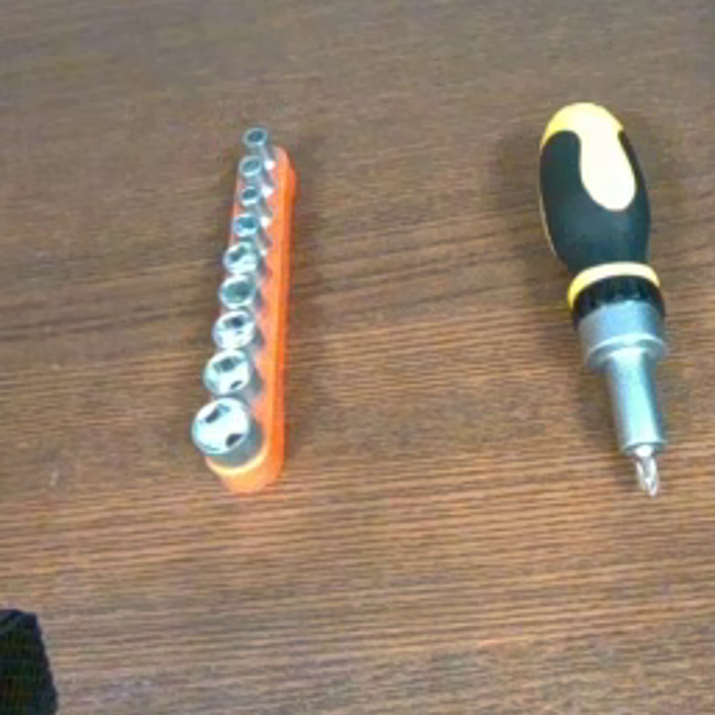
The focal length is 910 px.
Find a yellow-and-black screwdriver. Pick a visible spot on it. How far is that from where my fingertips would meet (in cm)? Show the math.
Where the fingertips would meet: pixel (470, 655), depth ≈ 9.5 cm
Yellow-and-black screwdriver: pixel (593, 182), depth ≈ 24.8 cm
Forward = object depth − fingertip depth = 24.8 − 9.5 = 15.3 cm
Right of the fingertips ≈ 3.2 cm
Down from the fingertips ≈ -7.6 cm
Straight-line distance = √(forward² + right² + down²) = √(15.3² + 3.2² + (-7.6)²) = 17.4 cm
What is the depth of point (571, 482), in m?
0.230
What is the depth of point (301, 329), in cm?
26.9
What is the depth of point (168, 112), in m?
0.334
